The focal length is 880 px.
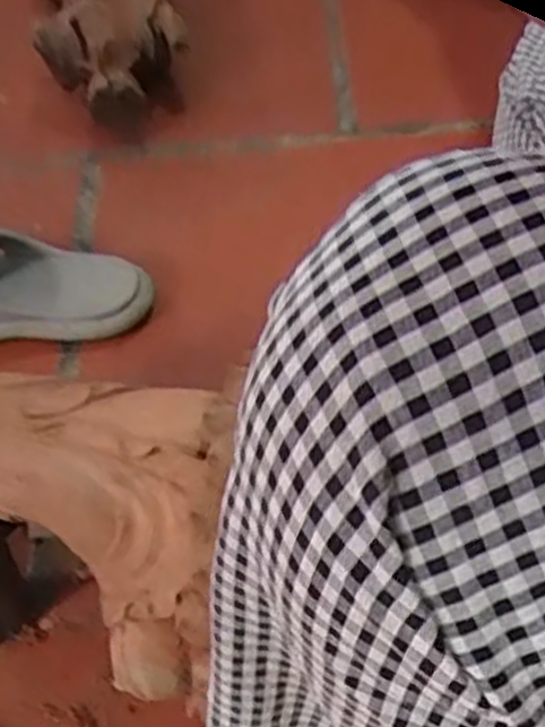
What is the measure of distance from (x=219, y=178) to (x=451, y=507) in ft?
2.65

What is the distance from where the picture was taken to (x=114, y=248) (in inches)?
34.68

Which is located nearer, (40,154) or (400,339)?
(400,339)

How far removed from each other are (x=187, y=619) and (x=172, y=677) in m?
0.04

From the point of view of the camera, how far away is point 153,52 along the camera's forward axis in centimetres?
99.8

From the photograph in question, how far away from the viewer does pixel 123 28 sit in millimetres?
987

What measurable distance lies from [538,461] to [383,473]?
0.03 metres

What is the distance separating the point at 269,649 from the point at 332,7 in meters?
1.01

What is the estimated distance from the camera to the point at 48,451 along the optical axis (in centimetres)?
45.5

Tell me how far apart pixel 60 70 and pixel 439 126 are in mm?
407

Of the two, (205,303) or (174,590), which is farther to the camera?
(205,303)

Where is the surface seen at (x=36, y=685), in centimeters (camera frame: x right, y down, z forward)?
(-15.7, 21.4, 57.6)

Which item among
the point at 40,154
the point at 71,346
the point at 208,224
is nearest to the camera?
the point at 71,346

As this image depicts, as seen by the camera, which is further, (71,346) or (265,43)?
(265,43)

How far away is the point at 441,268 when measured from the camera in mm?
170

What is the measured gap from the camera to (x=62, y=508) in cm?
44.0

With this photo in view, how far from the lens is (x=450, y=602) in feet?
0.56

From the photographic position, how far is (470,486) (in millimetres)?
163

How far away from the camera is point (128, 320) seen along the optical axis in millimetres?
797

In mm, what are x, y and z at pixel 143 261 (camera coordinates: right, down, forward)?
(-117, -90, 844)

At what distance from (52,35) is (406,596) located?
3.147 ft

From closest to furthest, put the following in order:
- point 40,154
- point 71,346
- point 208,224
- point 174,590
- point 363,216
point 363,216
point 174,590
point 71,346
point 208,224
point 40,154

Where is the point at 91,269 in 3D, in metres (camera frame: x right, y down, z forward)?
(-0.161, -0.081, 0.830)
